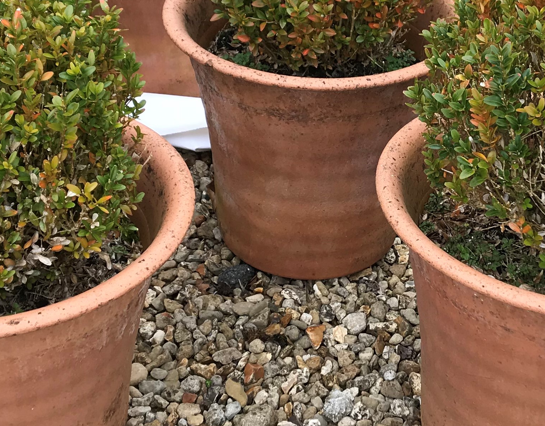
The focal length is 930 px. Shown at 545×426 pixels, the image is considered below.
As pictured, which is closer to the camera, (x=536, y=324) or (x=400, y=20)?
(x=536, y=324)

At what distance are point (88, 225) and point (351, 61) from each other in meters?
1.24

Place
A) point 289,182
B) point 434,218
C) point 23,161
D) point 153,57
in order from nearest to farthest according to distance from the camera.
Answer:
1. point 23,161
2. point 434,218
3. point 289,182
4. point 153,57

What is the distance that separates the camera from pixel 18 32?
6.33ft

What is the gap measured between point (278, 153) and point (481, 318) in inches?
36.4

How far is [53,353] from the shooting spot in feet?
6.37

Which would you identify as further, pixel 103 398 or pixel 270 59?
pixel 270 59

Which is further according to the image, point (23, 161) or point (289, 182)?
point (289, 182)

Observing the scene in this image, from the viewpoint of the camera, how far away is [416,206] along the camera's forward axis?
2374mm

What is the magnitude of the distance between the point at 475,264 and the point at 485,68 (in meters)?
0.50

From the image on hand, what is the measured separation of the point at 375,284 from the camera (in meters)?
3.04

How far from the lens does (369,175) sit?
2838mm

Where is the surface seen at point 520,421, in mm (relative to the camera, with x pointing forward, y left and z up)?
(2166, -556, -464)

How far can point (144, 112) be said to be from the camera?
141 inches

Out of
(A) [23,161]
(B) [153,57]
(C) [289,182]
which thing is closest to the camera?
(A) [23,161]

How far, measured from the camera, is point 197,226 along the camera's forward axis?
3255 millimetres

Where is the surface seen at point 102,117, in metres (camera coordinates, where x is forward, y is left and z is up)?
(1.96, 0.36, 0.20)

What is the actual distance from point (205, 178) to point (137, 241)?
44.7 inches

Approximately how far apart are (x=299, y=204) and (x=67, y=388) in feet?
3.44

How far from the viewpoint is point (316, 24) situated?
2638 mm

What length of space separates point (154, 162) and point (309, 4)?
71 cm

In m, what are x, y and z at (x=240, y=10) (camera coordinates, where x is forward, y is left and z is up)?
(2.70, 0.09, 0.59)

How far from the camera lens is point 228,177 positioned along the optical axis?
9.77 ft
